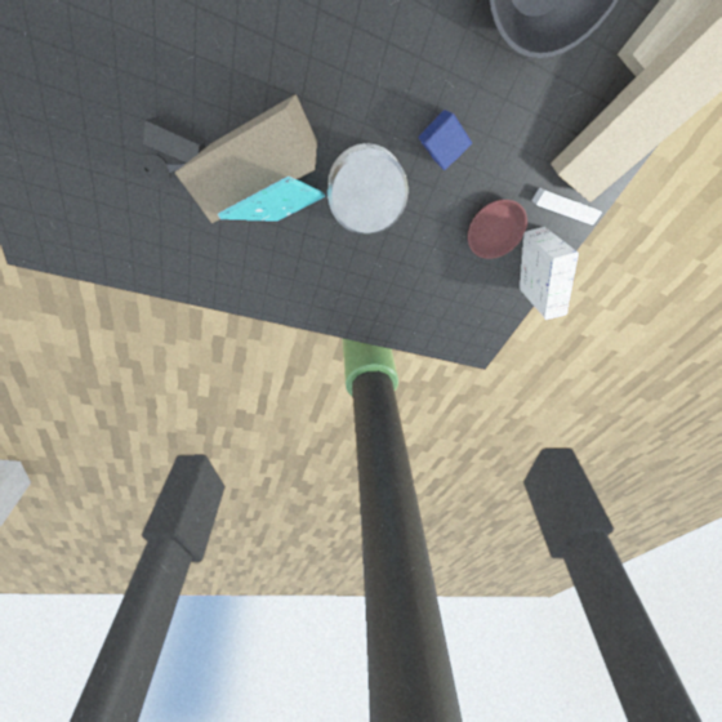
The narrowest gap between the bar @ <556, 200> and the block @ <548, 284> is 2 cm.
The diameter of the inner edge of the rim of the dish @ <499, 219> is 7 cm.
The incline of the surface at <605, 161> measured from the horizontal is 13 deg.
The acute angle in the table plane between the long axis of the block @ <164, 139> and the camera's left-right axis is 25 deg.
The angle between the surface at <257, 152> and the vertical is 90 deg.
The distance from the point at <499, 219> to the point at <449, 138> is 13 cm.
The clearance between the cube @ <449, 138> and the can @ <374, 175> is 3 cm.
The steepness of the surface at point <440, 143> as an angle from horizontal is 0 deg.
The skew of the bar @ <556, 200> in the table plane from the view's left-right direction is 18 deg.
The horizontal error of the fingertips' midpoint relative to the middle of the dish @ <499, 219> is 20 cm.
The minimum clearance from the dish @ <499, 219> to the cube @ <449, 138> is 7 cm.
